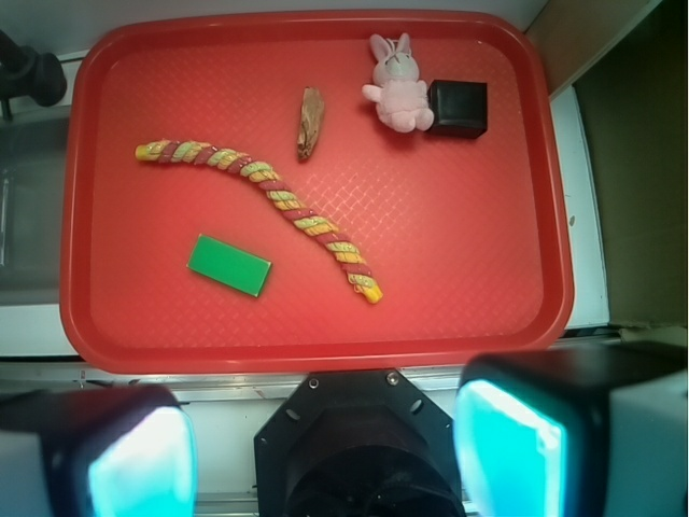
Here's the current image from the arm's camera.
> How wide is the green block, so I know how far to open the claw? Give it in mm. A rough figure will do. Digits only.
30
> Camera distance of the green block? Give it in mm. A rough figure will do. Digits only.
271
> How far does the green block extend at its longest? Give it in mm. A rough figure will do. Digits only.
61
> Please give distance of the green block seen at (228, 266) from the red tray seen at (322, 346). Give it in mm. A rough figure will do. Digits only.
95
